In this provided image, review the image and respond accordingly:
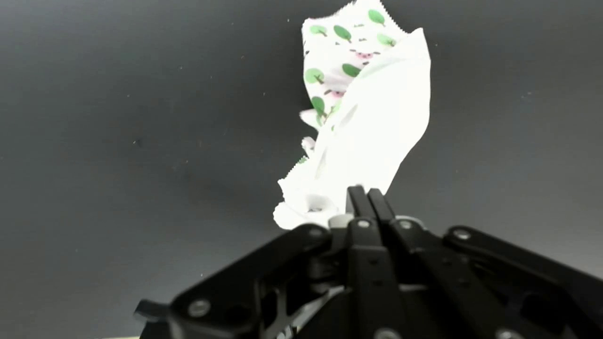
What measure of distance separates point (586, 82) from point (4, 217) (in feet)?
2.22

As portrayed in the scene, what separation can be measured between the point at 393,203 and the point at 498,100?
0.16m

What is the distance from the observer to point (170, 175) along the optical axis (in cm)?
40.0

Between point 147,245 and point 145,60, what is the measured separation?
0.816 ft

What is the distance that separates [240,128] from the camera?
36.6cm

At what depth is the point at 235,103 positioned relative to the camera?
352 mm

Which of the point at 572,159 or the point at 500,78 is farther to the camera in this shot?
the point at 572,159

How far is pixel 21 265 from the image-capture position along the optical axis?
0.49 metres

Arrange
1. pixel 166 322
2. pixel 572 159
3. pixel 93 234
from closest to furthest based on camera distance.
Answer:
pixel 166 322
pixel 572 159
pixel 93 234

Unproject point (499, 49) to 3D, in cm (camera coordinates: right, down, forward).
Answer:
(18.0, -11.2, 31.8)

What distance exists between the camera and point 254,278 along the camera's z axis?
0.10 meters

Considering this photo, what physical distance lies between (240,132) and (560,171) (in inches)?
14.00

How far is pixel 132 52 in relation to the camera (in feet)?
1.07

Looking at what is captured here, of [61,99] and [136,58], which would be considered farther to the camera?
[61,99]

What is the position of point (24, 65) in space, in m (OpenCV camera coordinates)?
(-0.271, -0.103, 0.337)

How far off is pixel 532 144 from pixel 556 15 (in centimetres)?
12.8

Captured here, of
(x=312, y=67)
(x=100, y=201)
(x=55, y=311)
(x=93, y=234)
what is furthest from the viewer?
(x=55, y=311)

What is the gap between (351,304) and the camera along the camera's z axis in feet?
0.28

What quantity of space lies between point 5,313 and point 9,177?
0.935ft

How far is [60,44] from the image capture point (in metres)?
0.33

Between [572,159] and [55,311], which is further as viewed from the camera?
[55,311]

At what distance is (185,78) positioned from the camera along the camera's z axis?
1.114 ft

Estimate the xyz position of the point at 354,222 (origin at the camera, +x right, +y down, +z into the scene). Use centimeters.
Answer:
(1.9, 1.9, 12.8)
